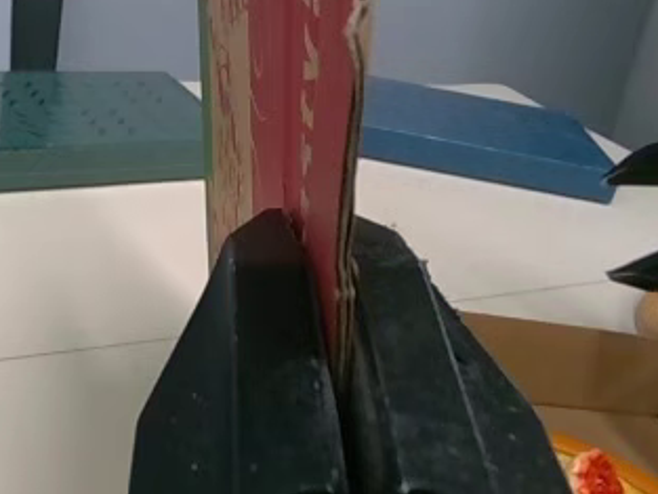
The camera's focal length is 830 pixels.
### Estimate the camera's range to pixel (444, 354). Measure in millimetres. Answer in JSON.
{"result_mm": 69}

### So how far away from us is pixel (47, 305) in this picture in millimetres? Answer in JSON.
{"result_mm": 417}

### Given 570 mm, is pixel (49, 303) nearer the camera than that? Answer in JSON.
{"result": true}

